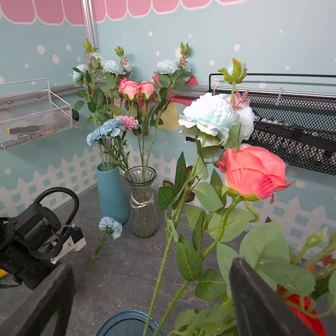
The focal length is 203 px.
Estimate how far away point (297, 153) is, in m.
0.425
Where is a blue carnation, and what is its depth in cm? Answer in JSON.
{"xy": [110, 226], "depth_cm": 64.8}
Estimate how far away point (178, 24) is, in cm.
63.7
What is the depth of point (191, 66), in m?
0.657
